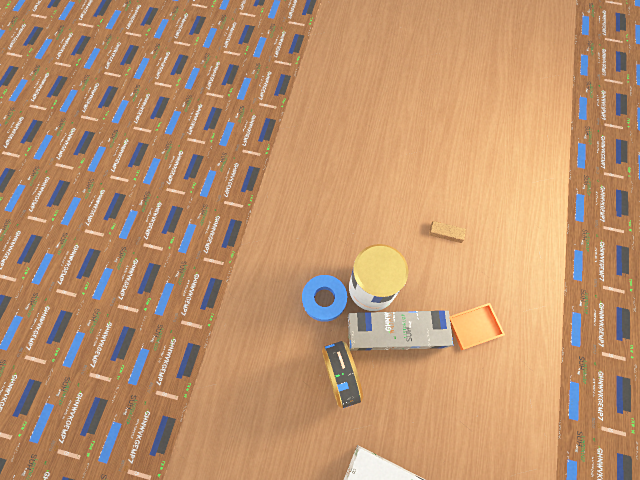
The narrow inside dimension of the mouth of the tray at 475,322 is 46 mm.
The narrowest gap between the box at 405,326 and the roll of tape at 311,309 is 11 mm.
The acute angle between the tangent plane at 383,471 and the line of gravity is 90°.
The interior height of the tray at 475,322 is 8 mm.
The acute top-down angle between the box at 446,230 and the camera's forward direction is 74°.
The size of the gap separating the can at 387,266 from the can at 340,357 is 64 mm.
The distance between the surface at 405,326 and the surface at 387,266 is 105 mm.
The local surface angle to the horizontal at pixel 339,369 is 7°.
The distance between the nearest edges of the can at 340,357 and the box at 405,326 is 6 mm.
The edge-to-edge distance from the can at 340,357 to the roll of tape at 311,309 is 42 mm.
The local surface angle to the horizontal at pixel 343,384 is 20°.
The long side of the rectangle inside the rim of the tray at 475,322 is 63 mm.
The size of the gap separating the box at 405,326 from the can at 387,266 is 8 mm.
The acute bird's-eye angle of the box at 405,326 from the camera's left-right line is 1°.
